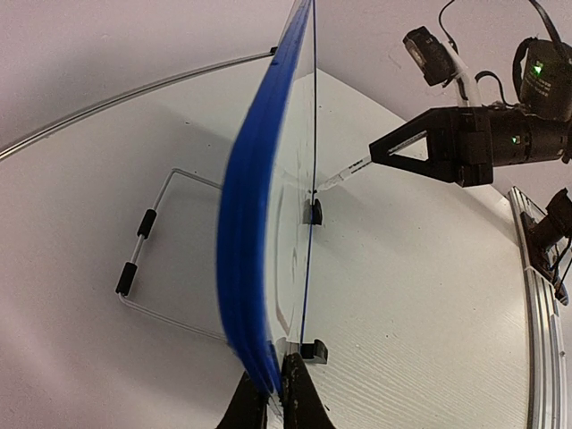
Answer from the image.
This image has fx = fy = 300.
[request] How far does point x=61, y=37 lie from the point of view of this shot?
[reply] Approx. 270 mm
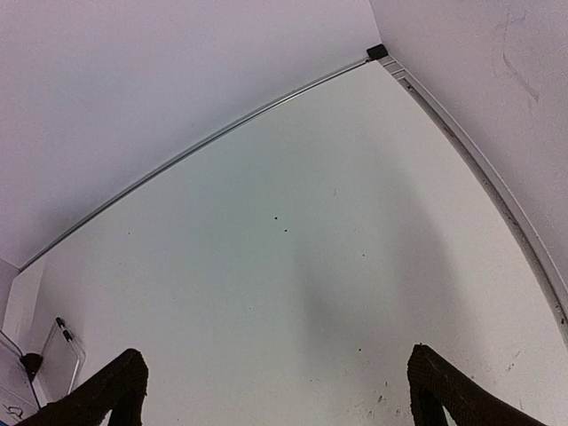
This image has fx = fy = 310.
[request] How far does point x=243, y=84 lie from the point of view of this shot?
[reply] Approx. 461 mm
